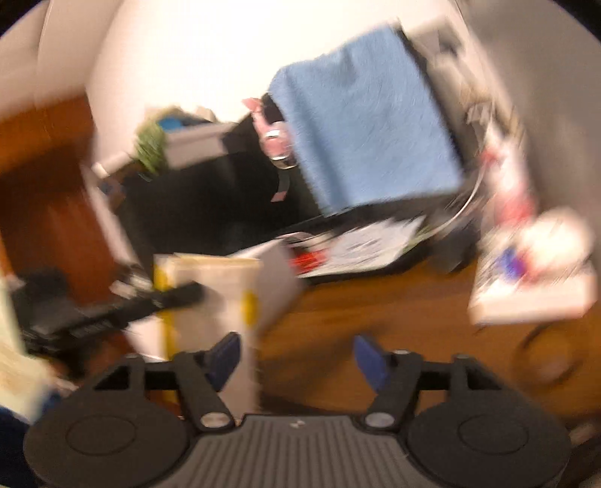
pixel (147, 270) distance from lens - 68.0 cm
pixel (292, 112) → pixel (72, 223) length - 222.1 cm
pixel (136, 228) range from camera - 60.6 cm
